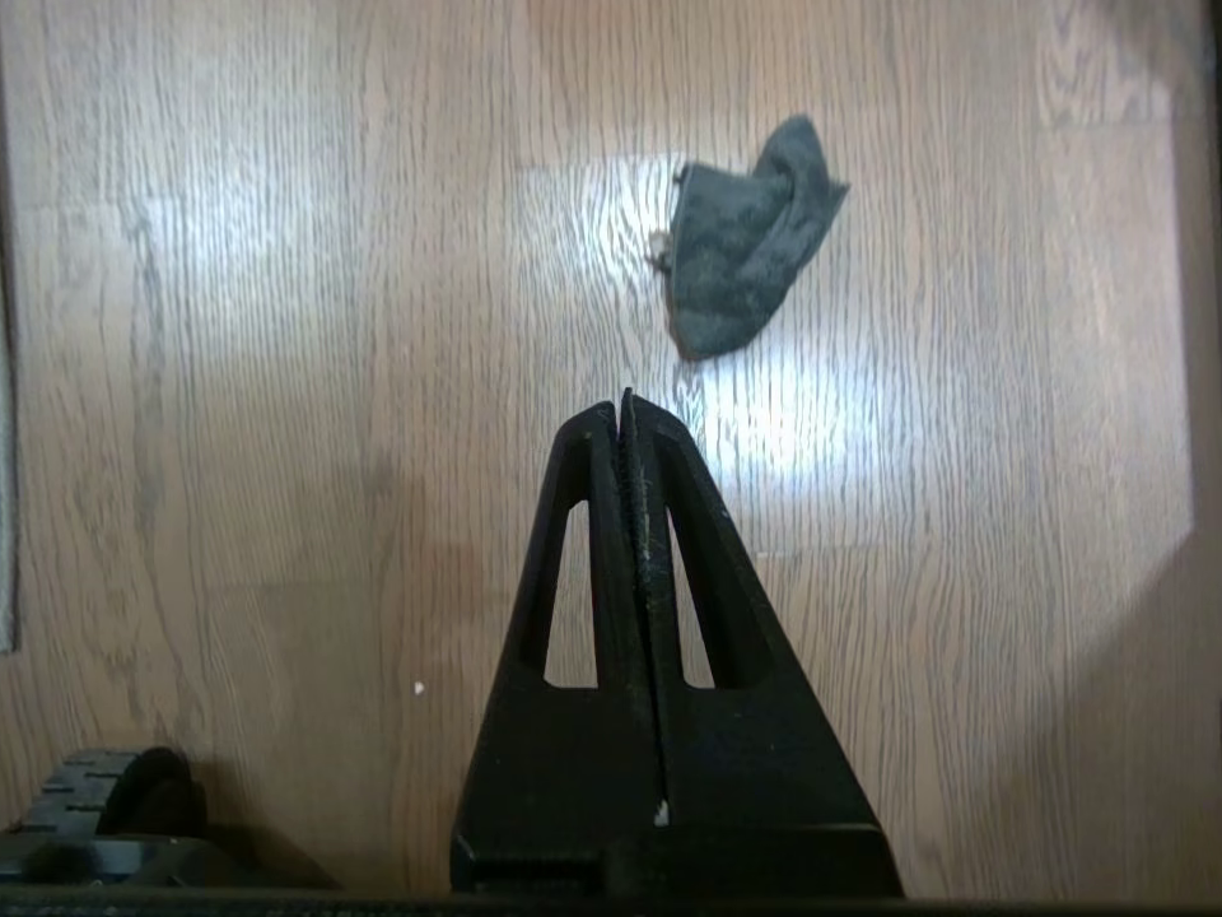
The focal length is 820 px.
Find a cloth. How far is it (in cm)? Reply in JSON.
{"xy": [741, 241], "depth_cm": 55.4}
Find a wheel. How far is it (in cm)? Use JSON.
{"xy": [106, 790], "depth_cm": 50.8}
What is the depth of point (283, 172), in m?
0.618
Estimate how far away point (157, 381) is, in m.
0.618
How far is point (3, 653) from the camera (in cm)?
62.0
